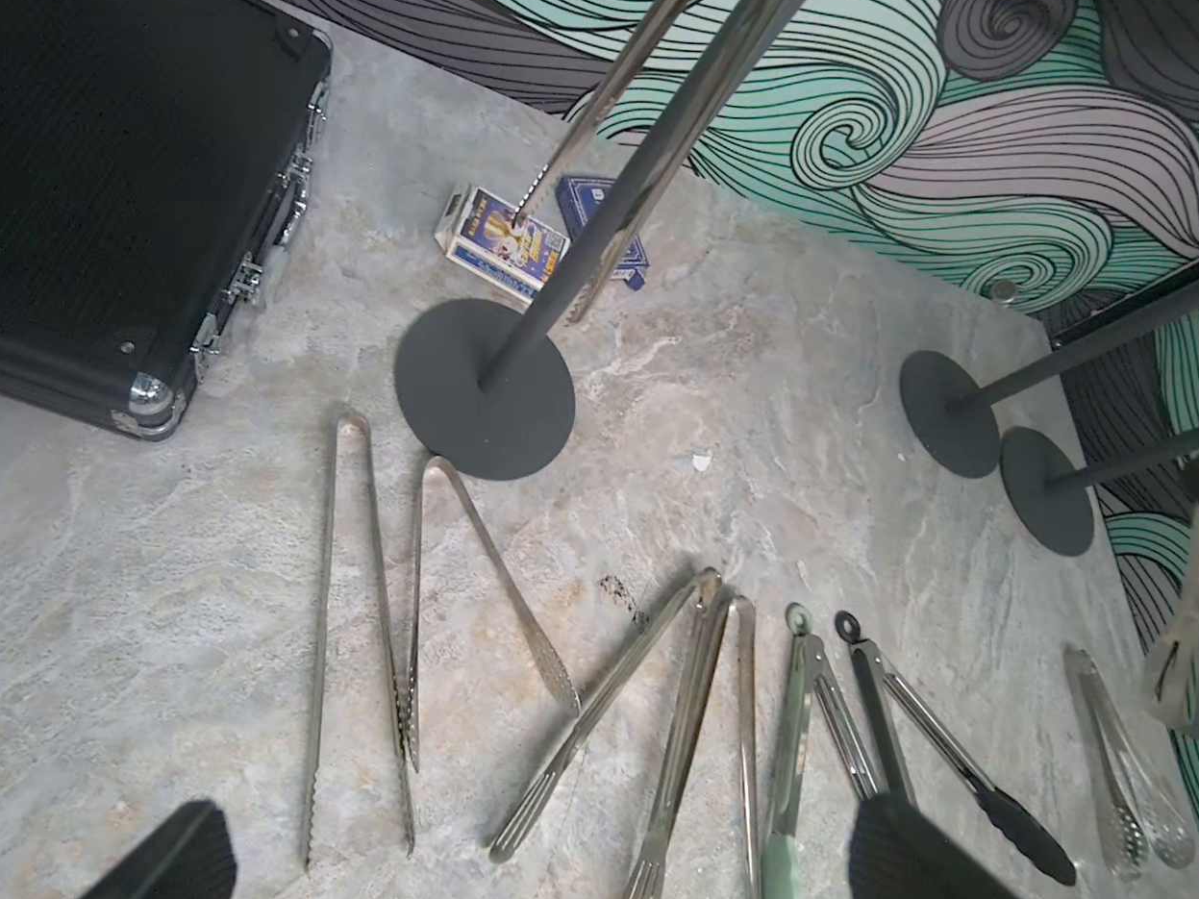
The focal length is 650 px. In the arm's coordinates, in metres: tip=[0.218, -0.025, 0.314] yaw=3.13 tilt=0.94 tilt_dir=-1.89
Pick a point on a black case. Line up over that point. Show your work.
Black case: pixel (23, 196)
Where the gripper would land: (323, 771)
Error right in the picture ≈ -0.198 m
Error up in the picture ≈ 0.270 m
Picture right, in the arm's axes = (cos(yaw), sin(yaw)) = (cos(3.13), sin(3.13)) = (-1.000, 0.012)
Picture up, in the arm's axes = (-sin(yaw), cos(yaw)) = (-0.012, -1.000)
Move = error right × picture right + error up × picture up = -0.198 × (-1.000, 0.012) + 0.270 × (-0.012, -1.000) = (0.195, -0.272) m
New position = tip + move = (0.218, -0.025) + (0.195, -0.272) = (0.413, -0.297) m
Distance to move = √(0.195² + (-0.272)²) = 0.335 m
Already lined up (within 0.02 m)? 0.335 ≥ 0.02, so no
